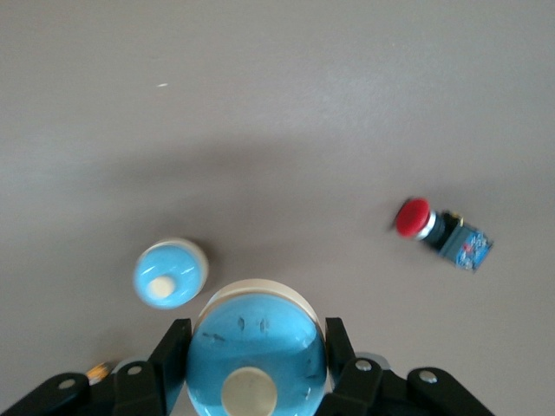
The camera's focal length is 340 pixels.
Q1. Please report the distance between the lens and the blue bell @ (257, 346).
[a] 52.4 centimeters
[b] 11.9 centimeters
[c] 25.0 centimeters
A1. b

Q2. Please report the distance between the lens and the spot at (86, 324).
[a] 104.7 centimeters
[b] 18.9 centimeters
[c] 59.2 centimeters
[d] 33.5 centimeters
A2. d

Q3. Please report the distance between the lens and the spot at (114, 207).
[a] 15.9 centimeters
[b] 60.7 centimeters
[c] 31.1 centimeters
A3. c

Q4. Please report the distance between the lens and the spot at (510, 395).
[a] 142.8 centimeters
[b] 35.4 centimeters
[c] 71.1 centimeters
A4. b

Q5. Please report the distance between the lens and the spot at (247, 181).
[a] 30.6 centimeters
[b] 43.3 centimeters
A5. a

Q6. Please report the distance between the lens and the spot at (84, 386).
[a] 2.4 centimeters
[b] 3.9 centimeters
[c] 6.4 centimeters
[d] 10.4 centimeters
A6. d

